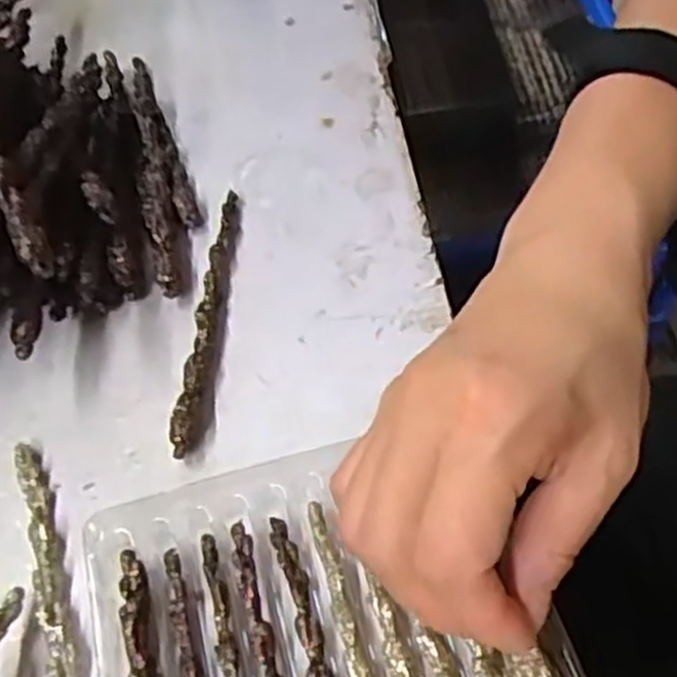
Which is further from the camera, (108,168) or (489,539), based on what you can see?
(108,168)

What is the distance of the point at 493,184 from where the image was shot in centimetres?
107.2

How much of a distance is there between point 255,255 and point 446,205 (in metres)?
0.714

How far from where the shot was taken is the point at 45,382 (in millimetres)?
348

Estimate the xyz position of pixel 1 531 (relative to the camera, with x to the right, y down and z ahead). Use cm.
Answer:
(-12.2, 7.2, 30.6)

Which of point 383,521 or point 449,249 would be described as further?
point 449,249

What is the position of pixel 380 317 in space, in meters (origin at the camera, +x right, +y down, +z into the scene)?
(0.019, -0.008, 0.358)

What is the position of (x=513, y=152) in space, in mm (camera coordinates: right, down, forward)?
(230, -238, 1061)

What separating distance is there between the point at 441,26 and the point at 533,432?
1044 millimetres

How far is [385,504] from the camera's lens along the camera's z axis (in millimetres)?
229

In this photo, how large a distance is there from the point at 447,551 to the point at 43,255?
0.193 metres

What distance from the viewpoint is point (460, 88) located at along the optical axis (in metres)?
1.248

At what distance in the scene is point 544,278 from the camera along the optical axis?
0.839ft

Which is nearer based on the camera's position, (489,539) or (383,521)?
(489,539)

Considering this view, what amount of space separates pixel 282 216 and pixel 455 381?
20.2 centimetres

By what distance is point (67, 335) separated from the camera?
1.190ft

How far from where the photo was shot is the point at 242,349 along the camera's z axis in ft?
1.154

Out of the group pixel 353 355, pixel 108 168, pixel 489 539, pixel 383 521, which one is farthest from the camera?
pixel 108 168

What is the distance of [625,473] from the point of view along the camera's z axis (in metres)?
0.233

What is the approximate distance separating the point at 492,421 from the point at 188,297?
19.6 centimetres

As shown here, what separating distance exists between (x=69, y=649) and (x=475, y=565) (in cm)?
14.3

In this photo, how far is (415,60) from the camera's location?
46.21 inches

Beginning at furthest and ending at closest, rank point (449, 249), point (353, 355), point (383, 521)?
1. point (449, 249)
2. point (353, 355)
3. point (383, 521)
